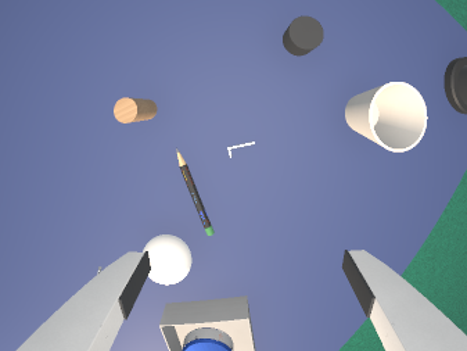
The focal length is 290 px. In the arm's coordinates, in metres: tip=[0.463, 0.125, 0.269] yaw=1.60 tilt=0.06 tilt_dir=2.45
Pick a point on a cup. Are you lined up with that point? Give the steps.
Cup: at (388, 115)
Where the gripper would land: (237, 155)
Offset right in the picture ≈ 0.192 m
Offset up in the picture ≈ 0.057 m
Picture right, in the arm's axes = (cos(yaw), sin(yaw)) = (cos(1.60), sin(1.60)) = (-0.029, 1.000)
Picture up, in the arm's axes = (-sin(yaw), cos(yaw)) = (-1.000, -0.029)
Move = offset right × picture right + offset up × picture up = 0.192 × (-0.029, 1.000) + 0.057 × (-1.000, -0.029) = (-0.063, 0.190) m
New position = tip + move = (0.463, 0.125) + (-0.063, 0.190) = (0.400, 0.315) m
Length of the move = √((-0.063)² + 0.190²) = 0.200 m
Lined up (within 0.02 m)? 0.200 ≥ 0.02, so no
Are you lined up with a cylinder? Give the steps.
Cylinder: at (135, 110)
Where the gripper would land: (237, 155)
Offset right in the picture ≈ -0.103 m
Offset up in the picture ≈ 0.063 m
Picture right, in the arm's axes = (cos(yaw), sin(yaw)) = (cos(1.60), sin(1.60)) = (-0.029, 1.000)
Picture up, in the arm's axes = (-sin(yaw), cos(yaw)) = (-1.000, -0.029)
Move = offset right × picture right + offset up × picture up = -0.103 × (-0.029, 1.000) + 0.063 × (-1.000, -0.029) = (-0.060, -0.105) m
New position = tip + move = (0.463, 0.125) + (-0.060, -0.105) = (0.403, 0.020) m
Length of the move = √((-0.060)² + (-0.105)²) = 0.121 m
Lined up (within 0.02 m)? 0.121 ≥ 0.02, so no
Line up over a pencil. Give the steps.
Pencil: at (194, 194)
Where the gripper would land: (237, 155)
Offset right in the picture ≈ -0.056 m
Offset up in the picture ≈ -0.047 m
Picture right, in the arm's axes = (cos(yaw), sin(yaw)) = (cos(1.60), sin(1.60)) = (-0.029, 1.000)
Picture up, in the arm's axes = (-sin(yaw), cos(yaw)) = (-1.000, -0.029)
Move = offset right × picture right + offset up × picture up = -0.056 × (-0.029, 1.000) + (-0.047) × (-1.000, -0.029) = (0.049, -0.055) m
New position = tip + move = (0.463, 0.125) + (0.049, -0.055) = (0.512, 0.070) m
Length of the move = √(0.049² + (-0.055)²) = 0.074 m
Lined up before the move (within 0.02 m)? 0.074 ≥ 0.02, so no
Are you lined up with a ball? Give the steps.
Ball: at (168, 258)
Where the gripper would land: (237, 155)
Offset right in the picture ≈ -0.086 m
Offset up in the picture ≈ -0.112 m
Picture right, in the arm's axes = (cos(yaw), sin(yaw)) = (cos(1.60), sin(1.60)) = (-0.029, 1.000)
Picture up, in the arm's axes = (-sin(yaw), cos(yaw)) = (-1.000, -0.029)
Move = offset right × picture right + offset up × picture up = -0.086 × (-0.029, 1.000) + (-0.112) × (-1.000, -0.029) = (0.114, -0.083) m
New position = tip + move = (0.463, 0.125) + (0.114, -0.083) = (0.577, 0.042) m
Length of the move = √(0.114² + (-0.083)²) = 0.141 m
Lined up (within 0.02 m)? 0.141 ≥ 0.02, so no
